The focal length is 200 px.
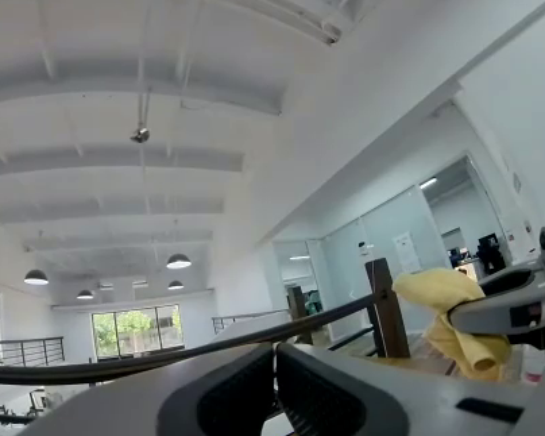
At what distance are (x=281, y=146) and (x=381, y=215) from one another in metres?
2.238

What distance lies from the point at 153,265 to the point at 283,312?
5037mm

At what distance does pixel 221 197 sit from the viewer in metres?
4.933

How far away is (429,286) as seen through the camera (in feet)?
0.529

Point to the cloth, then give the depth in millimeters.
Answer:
(428, 289), 160 millimeters

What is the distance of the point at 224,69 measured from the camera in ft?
7.229

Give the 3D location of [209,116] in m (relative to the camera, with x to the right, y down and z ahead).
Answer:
(-0.912, -1.501, 2.833)

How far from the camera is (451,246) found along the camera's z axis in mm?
5181

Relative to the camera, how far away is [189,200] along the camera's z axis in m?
4.607

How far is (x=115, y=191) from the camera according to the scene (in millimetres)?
3507

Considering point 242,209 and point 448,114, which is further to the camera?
point 242,209

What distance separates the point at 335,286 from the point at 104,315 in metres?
6.980

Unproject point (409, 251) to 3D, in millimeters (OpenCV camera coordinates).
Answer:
(2335, 525, 3048)

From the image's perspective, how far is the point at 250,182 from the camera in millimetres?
3645

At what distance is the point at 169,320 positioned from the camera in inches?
213.89

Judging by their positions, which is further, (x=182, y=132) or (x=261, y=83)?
(x=182, y=132)

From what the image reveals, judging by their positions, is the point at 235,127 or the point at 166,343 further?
the point at 166,343

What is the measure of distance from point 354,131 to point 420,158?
2.027 m
